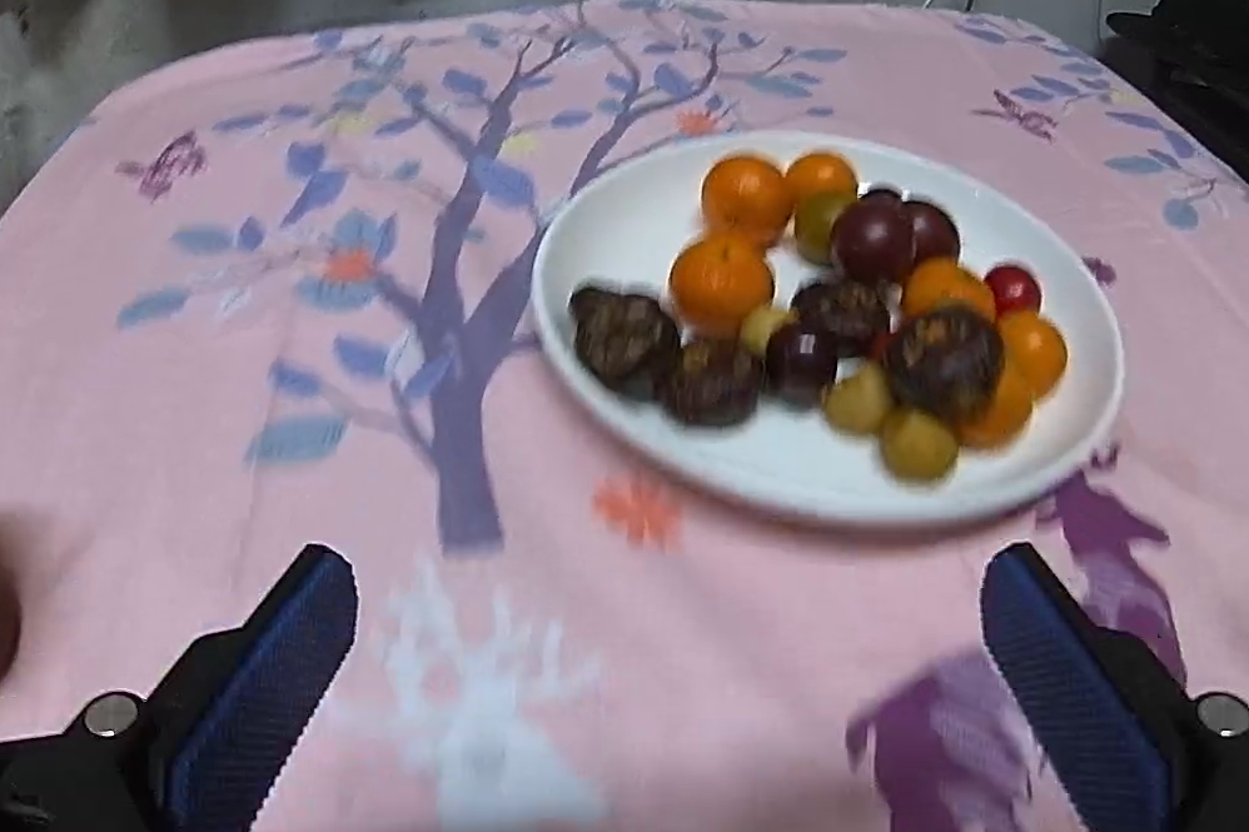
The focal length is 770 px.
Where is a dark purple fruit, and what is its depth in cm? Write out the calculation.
Pixel: (799, 349)
Endpoints: (786, 402), (813, 328)
Apparent size = √((813 - 786)² + (402 - 328)²) = 79 px
Physical size ≈ 2.9 cm
Depth = focal length · physical size / apparent size = 770 · 2.9 / 79 = 28.3 cm
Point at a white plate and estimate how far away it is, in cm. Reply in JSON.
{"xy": [631, 219], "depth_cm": 36.8}
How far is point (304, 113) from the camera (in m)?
0.467
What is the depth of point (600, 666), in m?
0.219
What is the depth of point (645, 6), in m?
0.604
